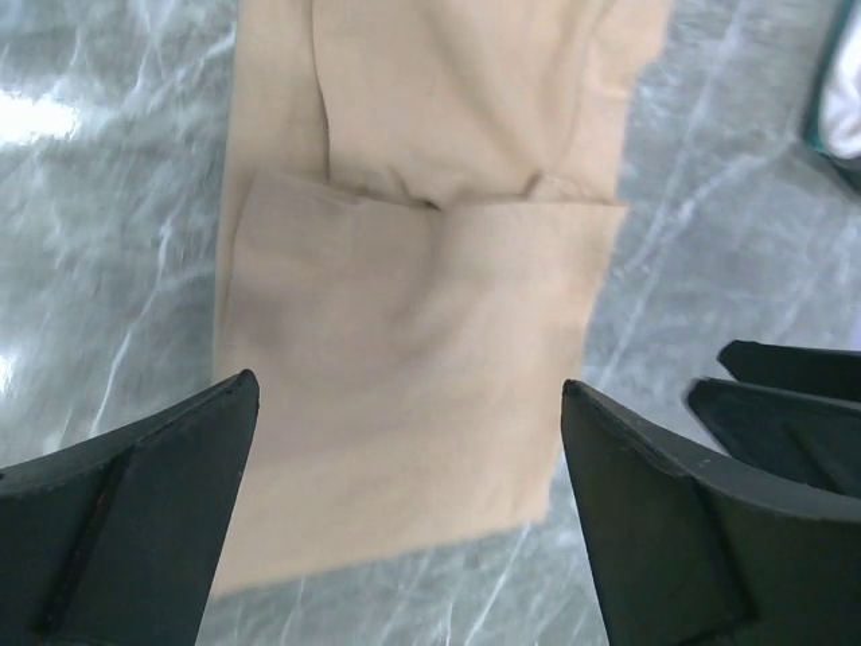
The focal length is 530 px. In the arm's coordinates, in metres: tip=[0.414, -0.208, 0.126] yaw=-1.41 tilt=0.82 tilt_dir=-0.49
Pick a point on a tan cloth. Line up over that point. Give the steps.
Tan cloth: pixel (408, 333)
Where the gripper would land: (282, 308)
Gap right in the picture ~ 0.066 m
Gap up in the picture ~ -0.022 m
Picture right, in the arm's axes = (cos(yaw), sin(yaw)) = (cos(-1.41), sin(-1.41)) = (0.160, -0.987)
Picture up, in the arm's axes = (-sin(yaw), cos(yaw)) = (0.987, 0.160)
Move = gap right * picture right + gap up * picture up = 0.066 * (0.160, -0.987) + (-0.022) * (0.987, 0.160) = (-0.011, -0.069) m
Target = tip + move = (0.414, -0.208) + (-0.011, -0.069) = (0.403, -0.277) m
Length of the move = sqrt((-0.011)**2 + (-0.069)**2) = 0.070 m
Lined up already (within 0.02 m)? 0.070 >= 0.02, so no
